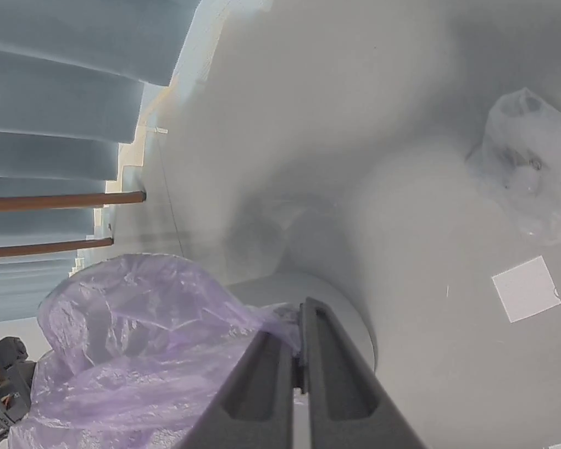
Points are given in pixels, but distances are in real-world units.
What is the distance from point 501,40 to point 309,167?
9.29 inches

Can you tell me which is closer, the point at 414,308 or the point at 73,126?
the point at 414,308

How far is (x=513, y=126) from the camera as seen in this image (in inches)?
5.05

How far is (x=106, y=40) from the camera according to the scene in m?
0.355

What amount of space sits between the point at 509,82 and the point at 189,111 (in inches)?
19.62

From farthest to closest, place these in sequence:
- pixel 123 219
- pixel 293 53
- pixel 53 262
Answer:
pixel 53 262 → pixel 123 219 → pixel 293 53

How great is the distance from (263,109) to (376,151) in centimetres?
17.9

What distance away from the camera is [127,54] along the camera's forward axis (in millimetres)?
390

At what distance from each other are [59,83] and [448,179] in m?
0.658

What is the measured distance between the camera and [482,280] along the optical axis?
212 millimetres

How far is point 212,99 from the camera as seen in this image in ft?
1.465

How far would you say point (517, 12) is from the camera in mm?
148

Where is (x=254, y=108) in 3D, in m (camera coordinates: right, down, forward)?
(-0.039, -0.161, 0.378)

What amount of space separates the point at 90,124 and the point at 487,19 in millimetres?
681

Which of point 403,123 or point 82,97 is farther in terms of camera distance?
point 82,97

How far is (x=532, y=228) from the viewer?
15.7 cm

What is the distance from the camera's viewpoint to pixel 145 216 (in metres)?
0.664

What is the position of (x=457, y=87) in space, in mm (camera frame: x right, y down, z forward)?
(155, -114, 200)

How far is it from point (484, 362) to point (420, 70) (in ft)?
0.914

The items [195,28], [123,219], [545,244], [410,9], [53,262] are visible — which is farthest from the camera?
[53,262]

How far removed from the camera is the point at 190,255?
0.527 m

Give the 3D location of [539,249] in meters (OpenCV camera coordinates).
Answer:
(0.204, 0.030, 0.177)

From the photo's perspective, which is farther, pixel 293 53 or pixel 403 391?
pixel 293 53
